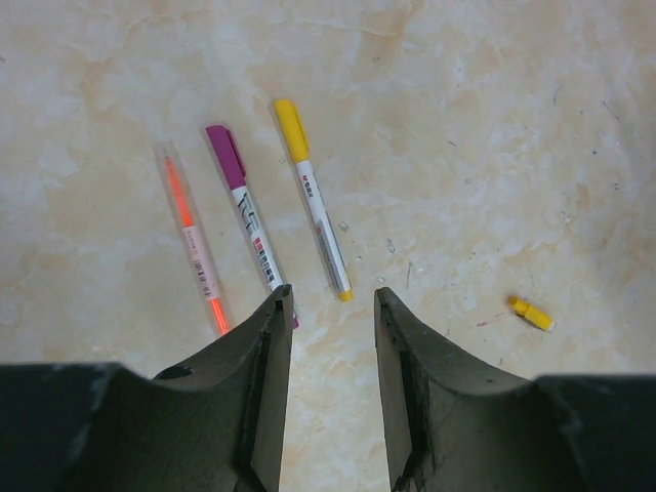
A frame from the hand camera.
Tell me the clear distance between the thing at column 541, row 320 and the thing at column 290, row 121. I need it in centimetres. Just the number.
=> 12.9
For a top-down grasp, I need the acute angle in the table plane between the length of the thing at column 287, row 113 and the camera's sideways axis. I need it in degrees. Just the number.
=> 71
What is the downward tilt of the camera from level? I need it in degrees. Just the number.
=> 77
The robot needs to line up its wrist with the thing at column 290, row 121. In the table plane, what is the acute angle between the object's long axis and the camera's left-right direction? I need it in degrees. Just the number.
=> 71
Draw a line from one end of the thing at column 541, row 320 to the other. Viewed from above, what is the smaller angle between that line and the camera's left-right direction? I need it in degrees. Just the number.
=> 31
